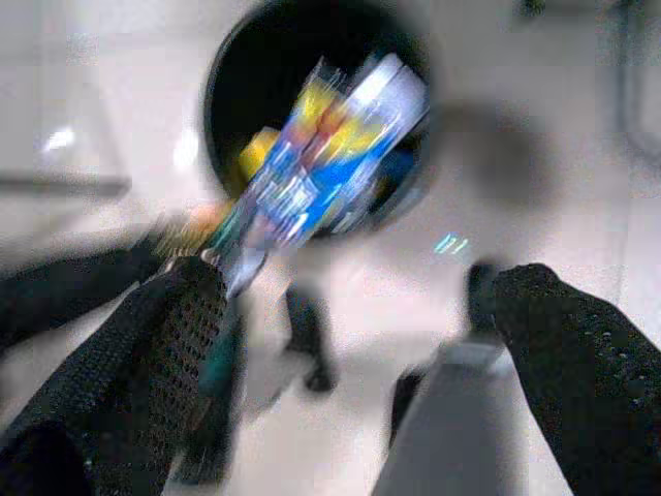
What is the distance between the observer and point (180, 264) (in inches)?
3.67

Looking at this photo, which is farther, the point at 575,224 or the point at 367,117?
the point at 575,224

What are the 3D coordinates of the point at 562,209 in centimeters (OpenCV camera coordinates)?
(31.8, -4.7, 56.8)

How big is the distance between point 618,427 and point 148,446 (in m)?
0.072

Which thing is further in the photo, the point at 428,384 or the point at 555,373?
the point at 428,384

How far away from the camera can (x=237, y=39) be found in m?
0.429

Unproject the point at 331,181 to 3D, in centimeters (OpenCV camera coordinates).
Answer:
(-0.1, -5.7, 37.9)

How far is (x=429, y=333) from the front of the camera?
2.053 ft

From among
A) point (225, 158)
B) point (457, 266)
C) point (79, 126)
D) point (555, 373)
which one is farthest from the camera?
point (79, 126)

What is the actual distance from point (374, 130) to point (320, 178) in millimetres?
65

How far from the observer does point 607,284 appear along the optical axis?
0.558 m

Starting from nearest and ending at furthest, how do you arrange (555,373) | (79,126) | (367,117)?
(555,373) → (367,117) → (79,126)

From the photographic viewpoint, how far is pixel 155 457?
6.6cm

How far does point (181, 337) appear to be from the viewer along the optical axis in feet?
0.257

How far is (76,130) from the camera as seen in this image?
34.26 inches

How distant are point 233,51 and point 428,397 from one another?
39.0 centimetres

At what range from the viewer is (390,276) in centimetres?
64.3

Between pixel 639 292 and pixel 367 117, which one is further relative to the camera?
pixel 639 292

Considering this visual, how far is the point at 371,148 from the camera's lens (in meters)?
0.376

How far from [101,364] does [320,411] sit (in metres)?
0.679

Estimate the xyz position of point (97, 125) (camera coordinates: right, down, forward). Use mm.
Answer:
(-485, -244, 852)

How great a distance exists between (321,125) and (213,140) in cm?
15.9

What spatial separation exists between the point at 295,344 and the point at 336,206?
34.8 cm
